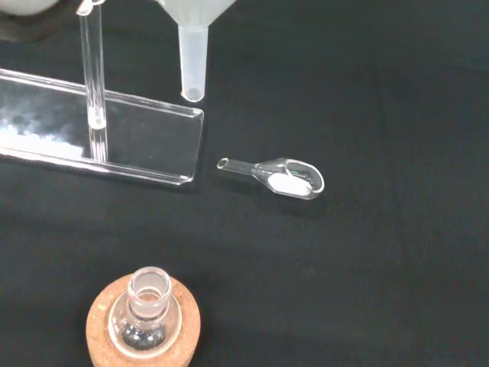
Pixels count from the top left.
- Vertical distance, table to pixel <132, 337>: 3.8 cm
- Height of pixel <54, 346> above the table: 0.0 cm
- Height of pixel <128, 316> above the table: 5.1 cm
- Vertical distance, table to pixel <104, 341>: 3.0 cm
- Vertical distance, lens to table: 36.1 cm
